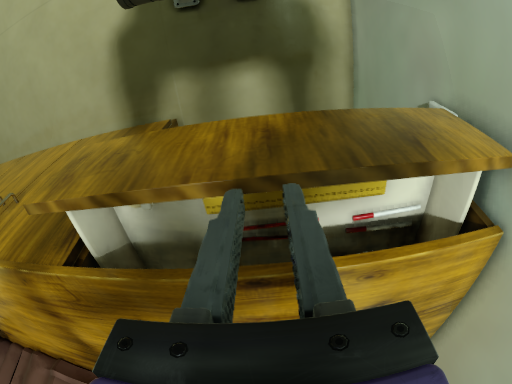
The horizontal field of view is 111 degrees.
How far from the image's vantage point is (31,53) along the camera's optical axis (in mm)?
732

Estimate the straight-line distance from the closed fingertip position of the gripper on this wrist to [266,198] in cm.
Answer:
25.9

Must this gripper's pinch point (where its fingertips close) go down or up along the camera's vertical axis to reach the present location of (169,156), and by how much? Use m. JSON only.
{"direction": "up", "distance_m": 0.046}

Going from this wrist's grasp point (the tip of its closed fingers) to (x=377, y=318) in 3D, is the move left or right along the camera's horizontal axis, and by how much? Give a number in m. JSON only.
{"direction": "right", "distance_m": 0.025}

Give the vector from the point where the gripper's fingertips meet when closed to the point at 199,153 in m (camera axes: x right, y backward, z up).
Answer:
(-0.070, -0.128, 0.048)

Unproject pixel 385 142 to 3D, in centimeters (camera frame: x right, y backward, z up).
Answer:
(14.6, -26.9, 5.6)

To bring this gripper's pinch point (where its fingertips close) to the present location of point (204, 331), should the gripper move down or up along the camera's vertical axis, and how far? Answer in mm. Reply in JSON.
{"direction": "down", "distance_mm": 30}

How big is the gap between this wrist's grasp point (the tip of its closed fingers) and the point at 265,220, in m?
0.292

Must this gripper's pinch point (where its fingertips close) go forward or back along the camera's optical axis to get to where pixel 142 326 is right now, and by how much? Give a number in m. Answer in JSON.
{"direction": "back", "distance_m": 0.109}

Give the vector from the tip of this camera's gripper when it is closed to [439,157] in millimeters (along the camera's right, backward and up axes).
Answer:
(189, -62, 41)

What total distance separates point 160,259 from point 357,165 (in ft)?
1.457

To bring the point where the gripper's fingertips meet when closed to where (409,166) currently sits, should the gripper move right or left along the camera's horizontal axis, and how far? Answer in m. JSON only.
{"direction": "right", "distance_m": 0.147}

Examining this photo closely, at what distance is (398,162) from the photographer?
9.08 inches

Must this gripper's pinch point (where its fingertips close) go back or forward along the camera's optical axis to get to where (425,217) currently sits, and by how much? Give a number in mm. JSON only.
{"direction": "forward", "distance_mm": 278}

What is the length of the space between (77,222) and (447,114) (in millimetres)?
610

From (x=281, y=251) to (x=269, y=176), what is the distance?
0.297 metres

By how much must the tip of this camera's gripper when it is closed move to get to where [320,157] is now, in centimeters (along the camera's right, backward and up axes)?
(5.9, -8.6, 3.8)

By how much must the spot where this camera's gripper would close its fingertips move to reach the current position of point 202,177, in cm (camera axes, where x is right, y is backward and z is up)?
(-5.6, -8.0, 1.8)

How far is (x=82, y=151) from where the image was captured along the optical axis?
0.383 meters

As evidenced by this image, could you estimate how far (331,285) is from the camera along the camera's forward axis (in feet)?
0.262
